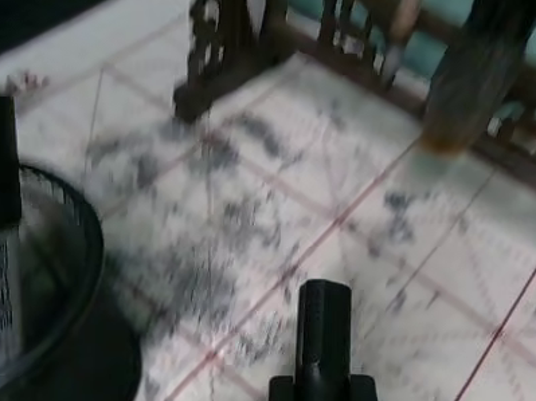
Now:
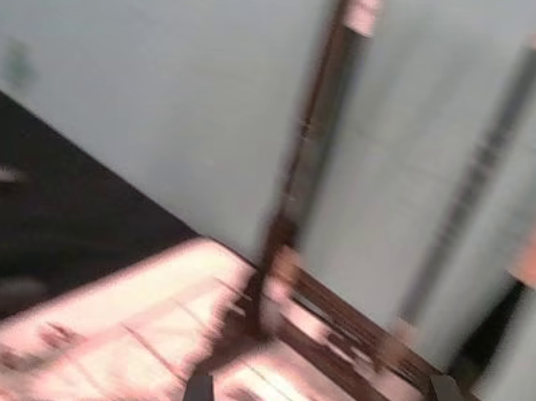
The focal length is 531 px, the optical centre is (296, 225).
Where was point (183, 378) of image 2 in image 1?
[170, 109]
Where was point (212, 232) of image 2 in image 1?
out of view
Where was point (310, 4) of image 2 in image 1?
out of view
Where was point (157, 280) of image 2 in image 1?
[134, 12]
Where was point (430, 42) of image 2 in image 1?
out of view
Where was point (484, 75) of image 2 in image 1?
out of view
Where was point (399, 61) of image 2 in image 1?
out of view
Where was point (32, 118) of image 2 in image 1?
out of view
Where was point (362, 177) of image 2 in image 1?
out of view
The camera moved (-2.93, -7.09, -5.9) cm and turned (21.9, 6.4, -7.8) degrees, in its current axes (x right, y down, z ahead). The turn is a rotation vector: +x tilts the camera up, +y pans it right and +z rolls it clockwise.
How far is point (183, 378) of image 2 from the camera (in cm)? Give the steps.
In image 1: (170, 109)
Lens distortion: small
Without the rotation = (170, 109) rotated by (-21.9, -6.4, 7.8) degrees = (111, 293)
Parallax in y = 293 - 378 = -85 px
Pixels from centre = 293 - 225 = 68 px
Depth = (focal length * move down - pixels from centre * move ahead) / parallax = (531 * (-7.09) - 68 * (-5.9)) / (-85) = (-3764.79 - (-401.2)) / (-85) = -3363.59 / (-85) = 39.6 cm
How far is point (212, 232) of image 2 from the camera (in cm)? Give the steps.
In image 1: out of view, so can't triangulate
Depth by eye: about 54.5 cm
